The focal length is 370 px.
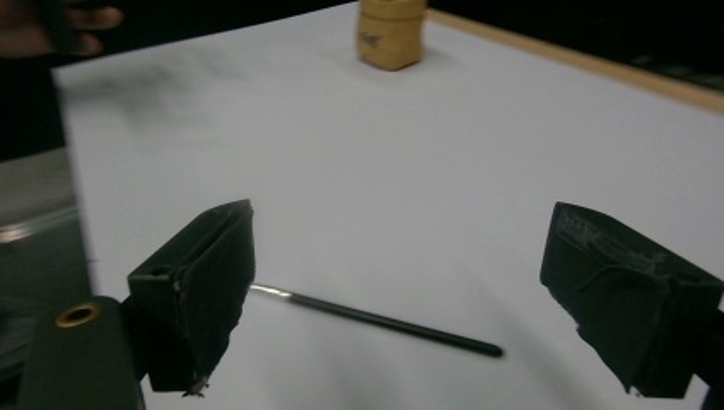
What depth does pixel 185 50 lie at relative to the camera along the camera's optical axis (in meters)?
0.52

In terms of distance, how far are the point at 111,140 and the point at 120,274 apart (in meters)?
0.18

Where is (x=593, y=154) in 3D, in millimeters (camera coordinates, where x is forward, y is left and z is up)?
(301, -189, 41)

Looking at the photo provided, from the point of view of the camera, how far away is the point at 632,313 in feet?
0.21

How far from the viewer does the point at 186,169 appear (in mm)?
308

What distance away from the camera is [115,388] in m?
0.05

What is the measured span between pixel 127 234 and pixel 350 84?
271 mm

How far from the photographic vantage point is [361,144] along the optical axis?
32.7 cm

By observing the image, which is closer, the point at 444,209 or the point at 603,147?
the point at 444,209

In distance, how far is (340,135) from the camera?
0.34 m

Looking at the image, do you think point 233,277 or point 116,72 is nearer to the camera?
point 233,277

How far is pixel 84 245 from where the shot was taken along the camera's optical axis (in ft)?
0.83

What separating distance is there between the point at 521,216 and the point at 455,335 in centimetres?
10.7

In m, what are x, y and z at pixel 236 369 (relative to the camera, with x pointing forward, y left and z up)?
(0.182, 0.061, -0.081)

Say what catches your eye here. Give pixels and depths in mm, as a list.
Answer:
- pen [374, 320]: 196 mm

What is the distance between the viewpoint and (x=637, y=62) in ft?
6.22

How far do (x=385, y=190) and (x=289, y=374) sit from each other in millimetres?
146

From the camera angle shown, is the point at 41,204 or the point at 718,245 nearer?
the point at 718,245
